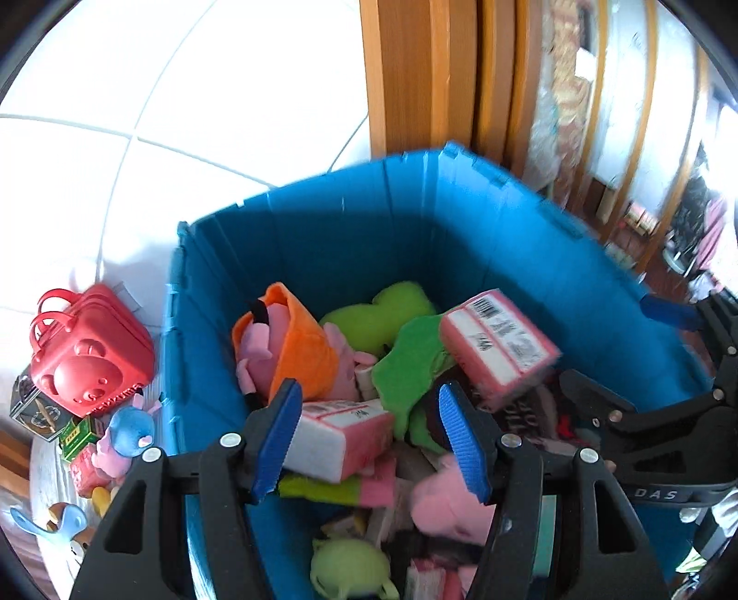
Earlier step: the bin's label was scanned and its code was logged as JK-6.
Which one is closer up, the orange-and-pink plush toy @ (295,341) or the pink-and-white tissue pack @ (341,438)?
The pink-and-white tissue pack.

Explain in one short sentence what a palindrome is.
A palindrome is a word or phrase that reads the same forwards and backwards.

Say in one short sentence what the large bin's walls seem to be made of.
The bin's walls seem to be made of plastic.

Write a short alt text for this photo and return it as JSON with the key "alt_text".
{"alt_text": "Black gripper fingers with blue tips over a blue bin full of plush toys and small packages"}

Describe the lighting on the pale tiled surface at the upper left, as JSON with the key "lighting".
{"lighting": "very bright, nearly washed out"}

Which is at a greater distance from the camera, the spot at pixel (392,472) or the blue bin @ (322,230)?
The blue bin @ (322,230).

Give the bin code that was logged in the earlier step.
JK-6

